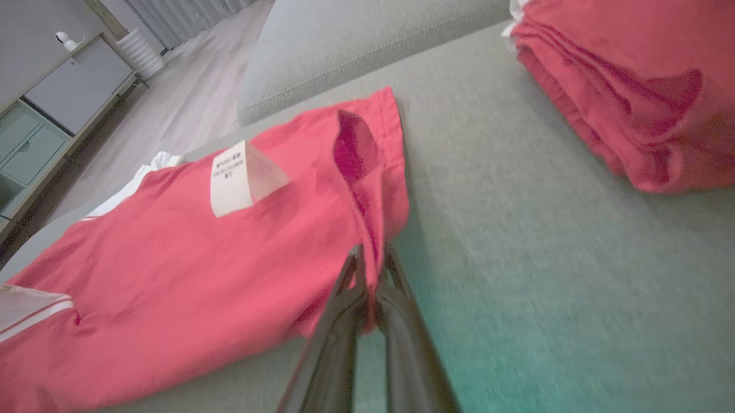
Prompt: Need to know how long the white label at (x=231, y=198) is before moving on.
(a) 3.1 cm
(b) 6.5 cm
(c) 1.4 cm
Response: a

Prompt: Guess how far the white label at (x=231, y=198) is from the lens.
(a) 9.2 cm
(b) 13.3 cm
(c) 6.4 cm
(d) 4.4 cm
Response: b

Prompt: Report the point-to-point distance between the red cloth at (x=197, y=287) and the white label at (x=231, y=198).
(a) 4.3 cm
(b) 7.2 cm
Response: b

